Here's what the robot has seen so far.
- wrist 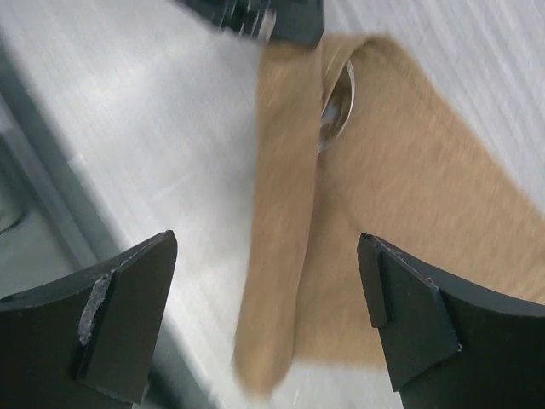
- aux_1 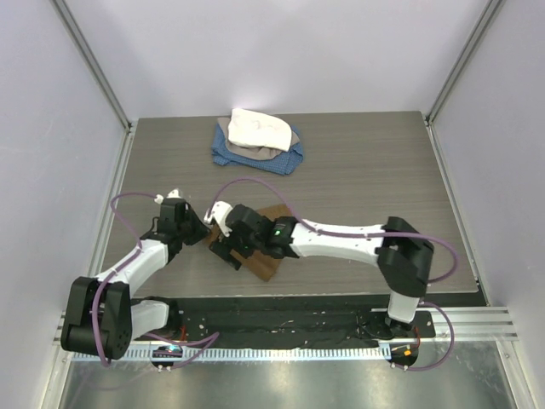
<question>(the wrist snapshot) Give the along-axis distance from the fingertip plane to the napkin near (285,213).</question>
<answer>2.5 inches.</answer>
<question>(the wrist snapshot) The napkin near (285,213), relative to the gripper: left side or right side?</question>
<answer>Right.</answer>
